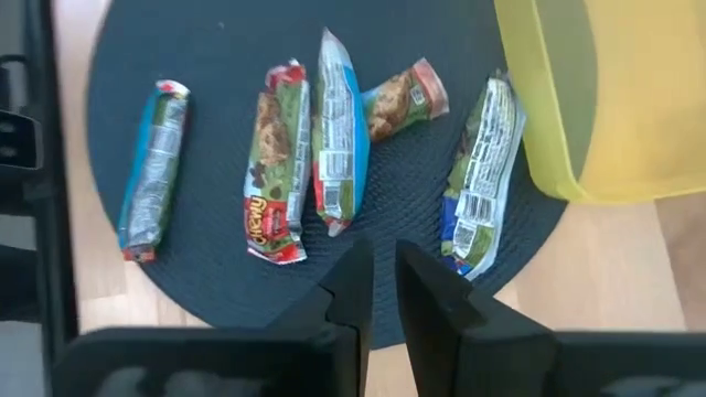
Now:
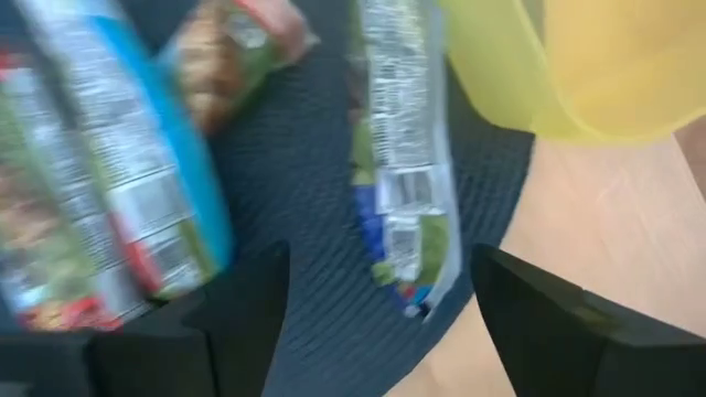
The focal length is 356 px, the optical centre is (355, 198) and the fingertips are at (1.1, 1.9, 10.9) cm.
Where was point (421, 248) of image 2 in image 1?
[472, 242]
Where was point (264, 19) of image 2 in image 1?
[428, 92]
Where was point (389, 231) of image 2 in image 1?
[458, 226]
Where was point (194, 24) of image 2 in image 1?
[391, 83]
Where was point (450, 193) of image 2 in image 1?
[500, 218]
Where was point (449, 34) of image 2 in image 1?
[525, 130]
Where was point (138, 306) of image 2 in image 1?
[298, 219]
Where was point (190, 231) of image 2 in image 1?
[347, 187]
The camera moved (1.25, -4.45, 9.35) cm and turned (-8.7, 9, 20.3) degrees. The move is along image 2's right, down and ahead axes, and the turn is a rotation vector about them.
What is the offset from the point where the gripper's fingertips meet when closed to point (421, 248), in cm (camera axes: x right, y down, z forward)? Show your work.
Same point in image 1: (472, 242)
Lens distortion: small
Corrected for the turn = (472, 242) rotated by (8.7, -9, -20.3) degrees = (412, 156)
Shift in y = 156 - 248 = -92 px
Pixels from centre = 156 - 198 = -42 px
Depth = (focal length * move down - pixels from centre * move ahead) / shift = (356 * (-4.45) - (-42) * 9.35) / (-92) = (-1584.2 - (-392.7)) / (-92) = -1191.5 / (-92) = 13.0 cm
Right of the camera = (x - centre x) * depth / focal length = (421 - 355) * 13.0 / 356 = 2.4 cm
Down from the camera = (y - centre y) * depth / focal length = (248 - 198) * 13.0 / 356 = 1.8 cm
Offset = (right, down, depth) - fingertips = (2.4, 1.8, 13.0) - (1.1, 1.9, 10.9) = (1.3, -0.1, 2.1) cm
Between the fingers? no
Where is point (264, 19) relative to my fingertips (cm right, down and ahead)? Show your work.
Same point in image 1: (428, 92)
Lens distortion: small
Corrected for the turn = (428, 92) rotated by (8.7, -9, -20.3) degrees = (322, 22)
Shift in x = 322 - 264 = 58 px
Pixels from centre = 322 - 355 = -33 px
Depth = (focal length * move right - pixels from centre * move ahead) / shift = (356 * 1.25 - (-33) * 9.35) / 58 = (445 - (-308.55)) / 58 = 753.55 / 58 = 13.0 cm
Right of the camera = (x - centre x) * depth / focal length = (264 - 355) * 13.0 / 356 = -3.3 cm
Down from the camera = (y - centre y) * depth / focal length = (19 - 198) * 13.0 / 356 = -6.5 cm
Offset = (right, down, depth) - fingertips = (-3.3, -6.5, 13.0) - (1.1, 1.9, 10.9) = (-4.4, -8.4, 2.1) cm
Between the fingers? no
